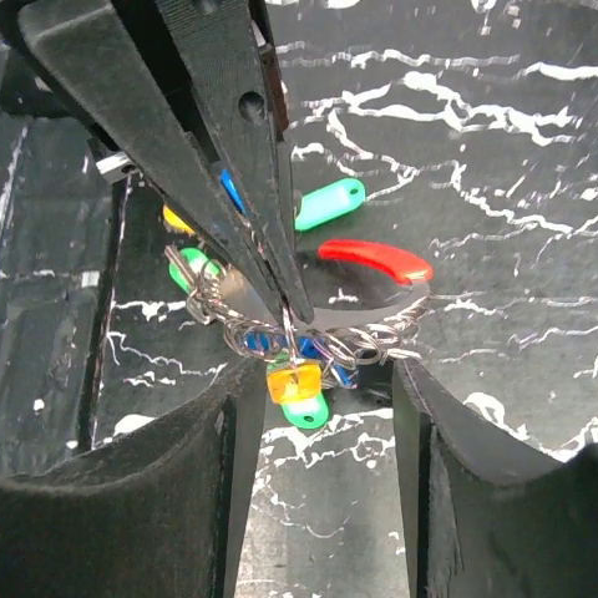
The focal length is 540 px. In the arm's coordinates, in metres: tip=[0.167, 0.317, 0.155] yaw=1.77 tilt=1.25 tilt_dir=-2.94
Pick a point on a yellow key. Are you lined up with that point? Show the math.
Yellow key: at (293, 385)
Going straight down, the gripper lands at: (339, 439)
Gap right in the picture ≈ -0.017 m
Gap up in the picture ≈ 0.012 m
Picture right, in the arm's axes = (cos(yaw), sin(yaw)) = (cos(1.77), sin(1.77)) = (-0.198, 0.980)
Picture up, in the arm's axes = (-sin(yaw), cos(yaw)) = (-0.980, -0.198)
Move = gap right * picture right + gap up * picture up = -0.017 * (-0.198, 0.980) + 0.012 * (-0.980, -0.198) = (-0.008, -0.019) m
Goal = tip + move = (0.167, 0.317) + (-0.008, -0.019) = (0.159, 0.298) m
Length of the move = sqrt((-0.008)^2 + (-0.019)^2) = 0.021 m
Lined up (within 0.02 m)? 0.021 >= 0.02, so no
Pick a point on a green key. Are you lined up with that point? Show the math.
Green key: at (336, 198)
Going straight down, the gripper lands at: (339, 439)
Gap right in the picture ≈ -0.001 m
Gap up in the picture ≈ 0.134 m
Picture right, in the arm's axes = (cos(yaw), sin(yaw)) = (cos(1.77), sin(1.77)) = (-0.198, 0.980)
Picture up, in the arm's axes = (-sin(yaw), cos(yaw)) = (-0.980, -0.198)
Move = gap right * picture right + gap up * picture up = -0.001 * (-0.198, 0.980) + 0.134 * (-0.980, -0.198) = (-0.131, -0.028) m
Goal = tip + move = (0.167, 0.317) + (-0.131, -0.028) = (0.036, 0.289) m
Length of the move = sqrt((-0.131)^2 + (-0.028)^2) = 0.134 m
Lined up (within 0.02 m)? 0.134 >= 0.02, so no
